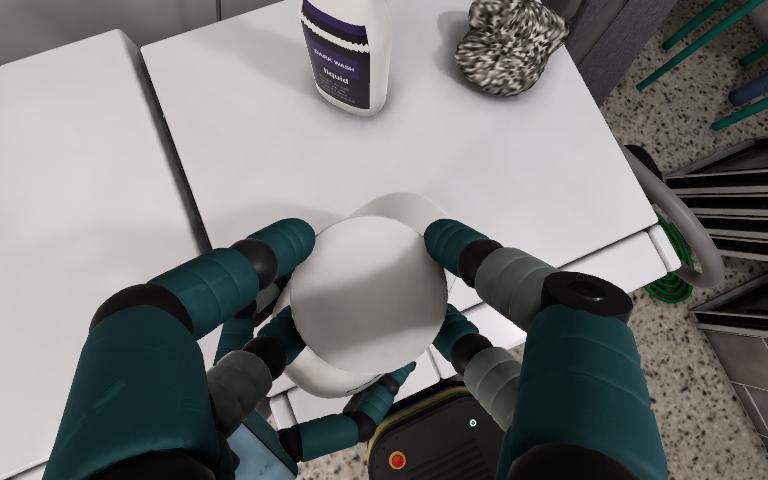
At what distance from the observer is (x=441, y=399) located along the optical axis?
41.72 inches

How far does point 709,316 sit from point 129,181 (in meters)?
1.77

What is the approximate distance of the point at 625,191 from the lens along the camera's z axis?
48.5 cm

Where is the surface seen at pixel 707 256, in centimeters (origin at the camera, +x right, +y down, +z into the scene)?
(66.0, 3.4, 67.9)

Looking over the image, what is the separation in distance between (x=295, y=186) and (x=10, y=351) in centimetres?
40.5

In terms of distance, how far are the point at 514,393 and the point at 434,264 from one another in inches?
1.77

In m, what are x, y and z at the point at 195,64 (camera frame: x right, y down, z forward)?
(-0.273, -0.254, 0.482)

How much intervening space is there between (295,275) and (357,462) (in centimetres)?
131.4

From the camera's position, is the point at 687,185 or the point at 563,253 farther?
the point at 687,185

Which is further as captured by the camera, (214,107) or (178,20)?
(178,20)

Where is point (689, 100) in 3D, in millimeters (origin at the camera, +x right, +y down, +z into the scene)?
(1334, -609, 1452)

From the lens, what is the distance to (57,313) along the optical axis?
1.387ft

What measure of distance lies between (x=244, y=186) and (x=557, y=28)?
0.47m

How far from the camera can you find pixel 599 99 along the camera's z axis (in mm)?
1244

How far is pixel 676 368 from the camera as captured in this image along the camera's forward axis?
50.26 inches

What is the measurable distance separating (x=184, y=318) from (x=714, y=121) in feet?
6.84

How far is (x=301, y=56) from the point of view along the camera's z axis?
49.2cm

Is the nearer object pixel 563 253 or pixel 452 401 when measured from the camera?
pixel 563 253

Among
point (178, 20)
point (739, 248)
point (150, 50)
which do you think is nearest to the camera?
point (150, 50)

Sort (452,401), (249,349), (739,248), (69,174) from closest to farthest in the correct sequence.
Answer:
(249,349)
(69,174)
(452,401)
(739,248)

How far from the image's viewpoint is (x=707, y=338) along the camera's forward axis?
129.3cm

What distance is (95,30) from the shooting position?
730mm

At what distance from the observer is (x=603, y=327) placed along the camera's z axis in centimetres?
6.2
